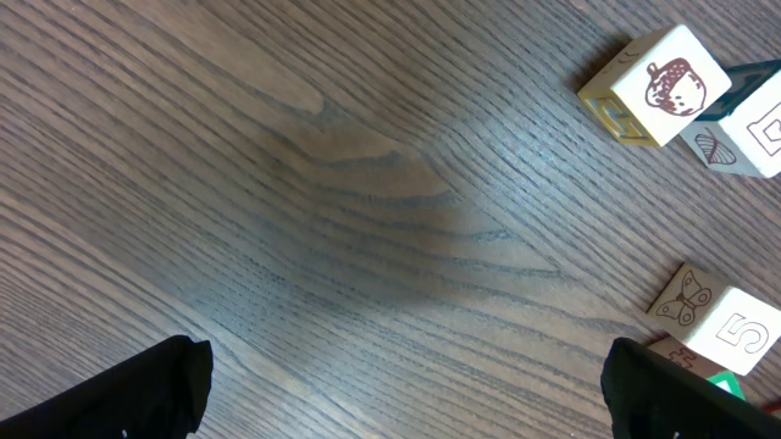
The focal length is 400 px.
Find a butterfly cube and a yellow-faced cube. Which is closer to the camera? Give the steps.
Butterfly cube: pixel (723, 322), depth ≈ 15.8 cm
Yellow-faced cube: pixel (663, 79), depth ≈ 13.8 cm
Compare the depths: 13.8 < 15.8
Answer: yellow-faced cube
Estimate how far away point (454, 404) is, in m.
0.20
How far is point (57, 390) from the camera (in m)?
0.21
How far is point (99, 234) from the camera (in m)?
0.19
